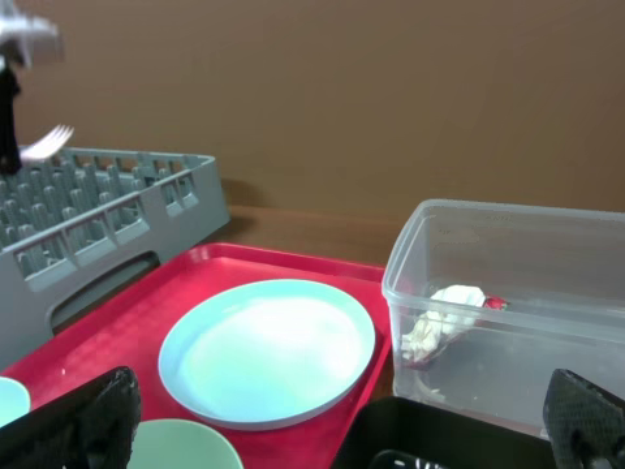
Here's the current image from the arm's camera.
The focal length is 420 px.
The camera is separated from point x=535, y=336 by 0.244 m.
The camera is separated from point x=396, y=143 by 0.591 m.
The camera is separated from point x=50, y=421 by 0.071 m.
The camera is separated from point x=216, y=63 by 0.647 m.
